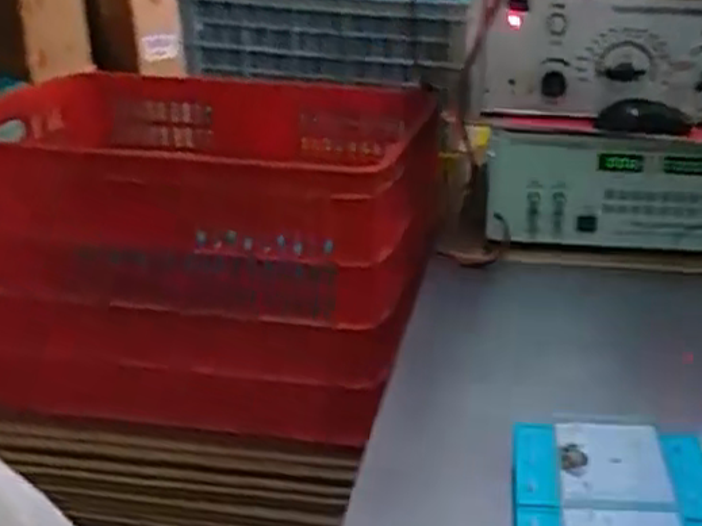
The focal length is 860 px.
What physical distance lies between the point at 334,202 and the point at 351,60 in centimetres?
86.3

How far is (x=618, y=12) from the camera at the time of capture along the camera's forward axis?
3.393ft

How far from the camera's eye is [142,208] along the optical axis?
108.0 cm

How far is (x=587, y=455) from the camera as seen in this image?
0.644 metres

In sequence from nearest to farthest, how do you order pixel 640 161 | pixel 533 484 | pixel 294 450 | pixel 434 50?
pixel 533 484, pixel 640 161, pixel 294 450, pixel 434 50

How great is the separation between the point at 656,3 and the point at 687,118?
152 mm

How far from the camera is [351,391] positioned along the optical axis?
3.571ft

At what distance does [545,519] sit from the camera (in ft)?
1.929

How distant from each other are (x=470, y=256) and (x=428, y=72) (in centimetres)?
80.9

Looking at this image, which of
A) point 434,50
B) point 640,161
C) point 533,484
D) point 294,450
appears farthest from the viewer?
point 434,50

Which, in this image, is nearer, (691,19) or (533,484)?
(533,484)

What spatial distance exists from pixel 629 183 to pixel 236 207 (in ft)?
1.579

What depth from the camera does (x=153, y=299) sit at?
1.123m

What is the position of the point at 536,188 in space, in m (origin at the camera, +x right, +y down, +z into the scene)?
(0.234, -0.094, 1.070)

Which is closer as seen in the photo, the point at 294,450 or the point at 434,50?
the point at 294,450

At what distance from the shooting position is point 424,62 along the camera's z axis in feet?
5.775

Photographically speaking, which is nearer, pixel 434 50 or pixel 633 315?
pixel 633 315

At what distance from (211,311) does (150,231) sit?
121 millimetres

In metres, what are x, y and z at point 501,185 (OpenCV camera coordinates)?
(0.190, -0.098, 1.077)

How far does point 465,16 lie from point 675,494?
1.198m

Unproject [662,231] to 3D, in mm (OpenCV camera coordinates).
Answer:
(398, -40, 1066)

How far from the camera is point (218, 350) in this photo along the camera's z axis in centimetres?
113.6

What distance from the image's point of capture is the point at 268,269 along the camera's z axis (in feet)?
3.465
